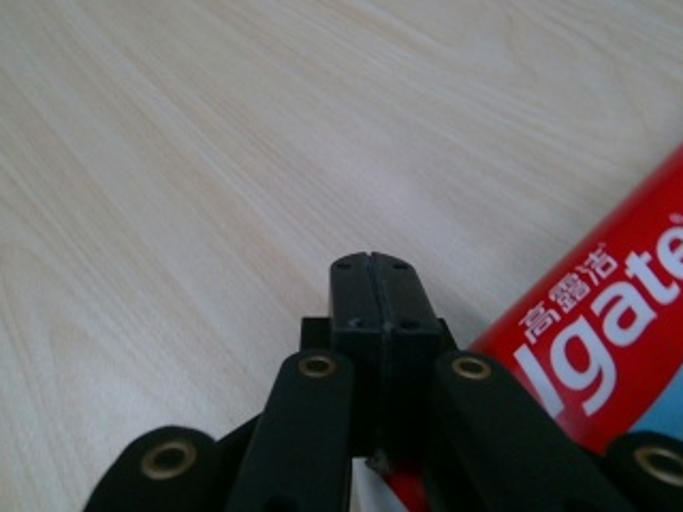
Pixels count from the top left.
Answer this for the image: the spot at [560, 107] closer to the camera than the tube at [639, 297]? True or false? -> False.
